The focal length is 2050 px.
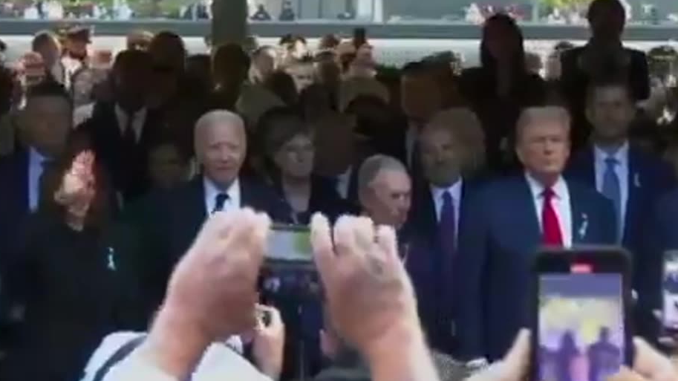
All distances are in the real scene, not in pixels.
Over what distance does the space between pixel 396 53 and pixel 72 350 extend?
75.4ft

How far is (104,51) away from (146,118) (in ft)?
33.1

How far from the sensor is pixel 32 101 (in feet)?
27.9

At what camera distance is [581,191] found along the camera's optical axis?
7.39m

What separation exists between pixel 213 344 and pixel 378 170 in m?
4.64

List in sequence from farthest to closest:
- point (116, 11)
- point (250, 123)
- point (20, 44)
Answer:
point (116, 11) > point (20, 44) > point (250, 123)

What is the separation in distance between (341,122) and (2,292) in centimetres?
203

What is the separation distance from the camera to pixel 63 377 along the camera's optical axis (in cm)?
725

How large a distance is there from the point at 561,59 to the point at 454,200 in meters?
4.19

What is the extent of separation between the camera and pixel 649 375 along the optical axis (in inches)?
98.2

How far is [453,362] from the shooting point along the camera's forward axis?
4873mm

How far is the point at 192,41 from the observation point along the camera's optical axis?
30.2m

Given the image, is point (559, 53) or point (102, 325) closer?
point (102, 325)

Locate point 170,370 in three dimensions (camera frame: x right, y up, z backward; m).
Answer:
(-0.21, -0.22, -2.52)

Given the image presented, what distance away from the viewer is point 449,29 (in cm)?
3578

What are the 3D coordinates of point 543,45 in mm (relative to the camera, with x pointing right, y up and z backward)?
(2979, 2112, -29895)

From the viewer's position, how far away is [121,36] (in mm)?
31108

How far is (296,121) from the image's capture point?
8247mm

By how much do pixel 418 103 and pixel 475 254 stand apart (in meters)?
2.65

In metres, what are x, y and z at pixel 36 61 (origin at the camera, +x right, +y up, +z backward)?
(-2.23, 0.95, -15.15)

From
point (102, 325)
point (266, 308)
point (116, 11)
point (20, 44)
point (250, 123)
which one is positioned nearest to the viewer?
point (266, 308)

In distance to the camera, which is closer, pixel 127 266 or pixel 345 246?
pixel 345 246

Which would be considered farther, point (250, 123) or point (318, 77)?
point (318, 77)
